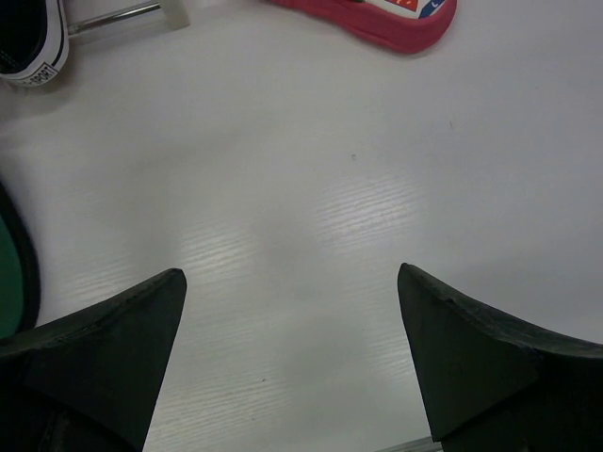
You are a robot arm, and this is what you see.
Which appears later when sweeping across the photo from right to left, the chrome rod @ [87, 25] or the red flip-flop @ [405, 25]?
The chrome rod
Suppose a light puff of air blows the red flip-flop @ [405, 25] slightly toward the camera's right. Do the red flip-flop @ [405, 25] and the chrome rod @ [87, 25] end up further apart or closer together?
Further apart
